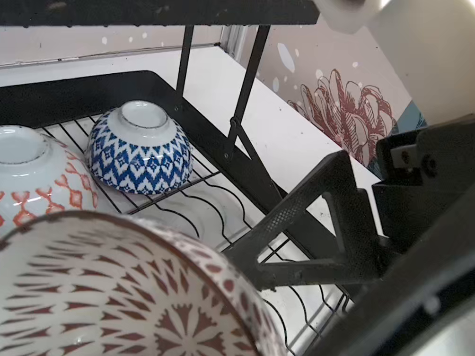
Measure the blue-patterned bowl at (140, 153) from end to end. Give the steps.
True span ≈ 10.0 cm
Endpoints: (135, 194), (146, 101)
Span in the image = √((146 − 135)² + (194 − 101)²) = 94 px
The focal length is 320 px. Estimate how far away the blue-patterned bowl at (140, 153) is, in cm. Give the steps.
Distance = focal length × true span / span in the image = 320 × 10.0 / 94 = 34.0 cm
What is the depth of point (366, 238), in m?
0.169
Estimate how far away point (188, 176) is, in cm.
38.7
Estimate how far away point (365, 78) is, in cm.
62.5
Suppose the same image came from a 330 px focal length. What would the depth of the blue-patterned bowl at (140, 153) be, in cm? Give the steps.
Distance = focal length × true span / span in the image = 330 × 10.0 / 94 = 35.1 cm
